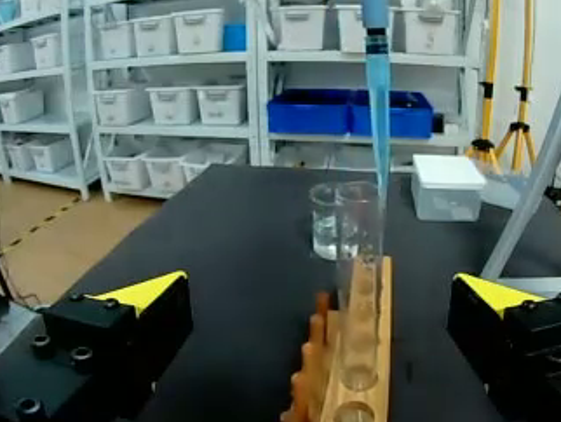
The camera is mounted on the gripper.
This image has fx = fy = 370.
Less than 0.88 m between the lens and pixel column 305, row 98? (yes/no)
no
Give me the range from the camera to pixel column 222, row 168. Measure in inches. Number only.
31.1
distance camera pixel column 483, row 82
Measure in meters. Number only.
1.468
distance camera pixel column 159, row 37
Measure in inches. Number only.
72.8
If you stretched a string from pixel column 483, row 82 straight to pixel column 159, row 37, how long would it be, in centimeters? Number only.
175.6
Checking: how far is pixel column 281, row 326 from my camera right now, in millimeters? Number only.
362
